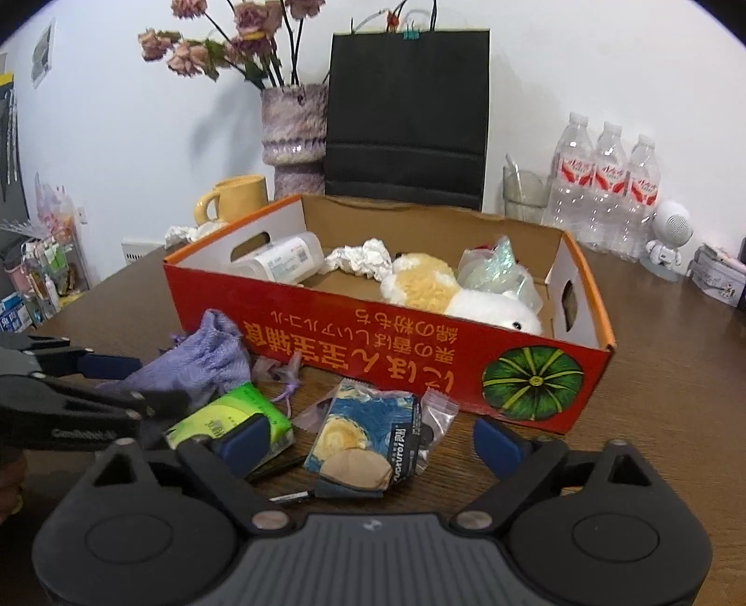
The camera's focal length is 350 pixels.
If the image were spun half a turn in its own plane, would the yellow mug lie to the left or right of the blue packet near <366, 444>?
right
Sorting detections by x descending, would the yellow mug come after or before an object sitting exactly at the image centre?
after
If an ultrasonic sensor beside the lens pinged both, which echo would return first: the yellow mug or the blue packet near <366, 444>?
the blue packet
